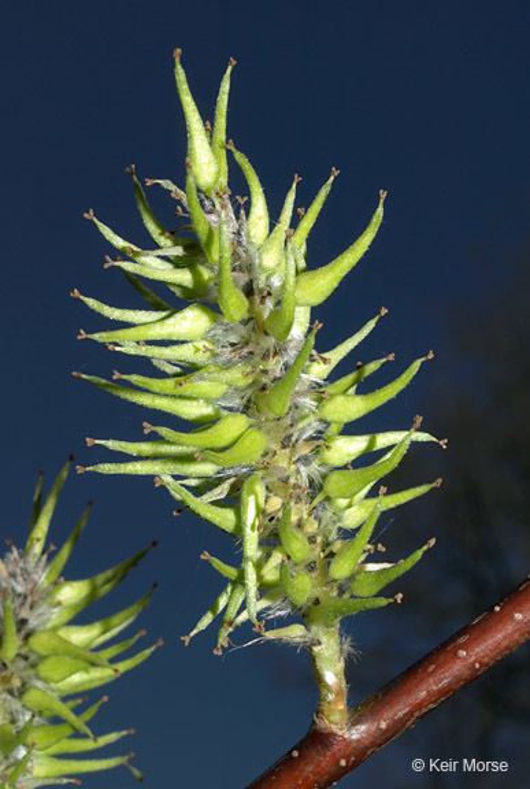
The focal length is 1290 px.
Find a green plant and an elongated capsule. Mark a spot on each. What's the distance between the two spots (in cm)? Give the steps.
Green plant: pixel (259, 400), depth ≈ 6.8 cm
Elongated capsule: pixel (251, 537), depth ≈ 6.5 cm
Offset in the image plane ≈ 0.7 cm
Depth offset = 6.8 − 6.5 = 0.3 cm
Distance = √(offset in the image plane² + depth offset²) = √(0.7² + 0.3²) = 0.8 cm
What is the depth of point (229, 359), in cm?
6.7
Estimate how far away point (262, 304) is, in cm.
6.7
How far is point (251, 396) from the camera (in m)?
0.068
